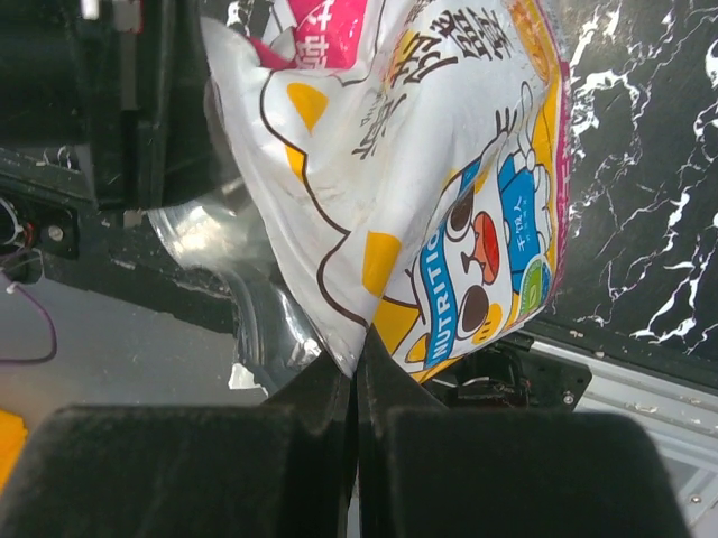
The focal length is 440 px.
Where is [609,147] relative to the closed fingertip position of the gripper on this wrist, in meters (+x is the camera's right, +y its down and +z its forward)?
(0.211, -0.125, 0.215)

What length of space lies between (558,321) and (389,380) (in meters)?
0.399

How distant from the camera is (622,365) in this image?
445mm

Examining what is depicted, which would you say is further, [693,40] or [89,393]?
[89,393]

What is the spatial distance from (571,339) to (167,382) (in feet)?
1.684

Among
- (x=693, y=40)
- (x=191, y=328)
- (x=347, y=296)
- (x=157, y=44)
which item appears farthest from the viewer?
(x=191, y=328)

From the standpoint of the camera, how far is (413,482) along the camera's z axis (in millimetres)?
31

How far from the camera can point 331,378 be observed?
0.308 feet

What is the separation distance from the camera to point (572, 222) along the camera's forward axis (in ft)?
1.301

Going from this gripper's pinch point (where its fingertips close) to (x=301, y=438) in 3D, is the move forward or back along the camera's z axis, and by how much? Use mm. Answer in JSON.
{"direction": "back", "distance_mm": 111}

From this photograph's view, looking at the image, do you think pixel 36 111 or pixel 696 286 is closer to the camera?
pixel 36 111

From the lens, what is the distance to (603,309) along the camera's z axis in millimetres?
424

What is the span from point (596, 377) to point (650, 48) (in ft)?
1.014

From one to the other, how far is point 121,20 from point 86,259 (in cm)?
49.8

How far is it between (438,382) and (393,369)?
374mm

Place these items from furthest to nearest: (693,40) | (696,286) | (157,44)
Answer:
(696,286), (693,40), (157,44)

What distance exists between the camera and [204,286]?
1.710ft

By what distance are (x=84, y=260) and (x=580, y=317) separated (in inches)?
22.72

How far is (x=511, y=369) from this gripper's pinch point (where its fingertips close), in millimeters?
323

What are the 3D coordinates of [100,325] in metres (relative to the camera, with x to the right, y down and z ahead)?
(-0.349, 0.070, 0.587)

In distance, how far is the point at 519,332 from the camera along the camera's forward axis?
0.459m

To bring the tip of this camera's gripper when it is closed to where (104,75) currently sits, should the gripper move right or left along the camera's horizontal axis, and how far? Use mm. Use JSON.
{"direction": "left", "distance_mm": 79}

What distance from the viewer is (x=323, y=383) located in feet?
0.295

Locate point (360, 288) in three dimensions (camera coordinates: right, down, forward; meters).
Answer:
(0.000, 0.004, 0.115)

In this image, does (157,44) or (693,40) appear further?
(693,40)

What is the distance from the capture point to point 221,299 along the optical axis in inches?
20.62

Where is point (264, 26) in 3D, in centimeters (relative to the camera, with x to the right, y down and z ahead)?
(-8.4, -21.6, 38.2)
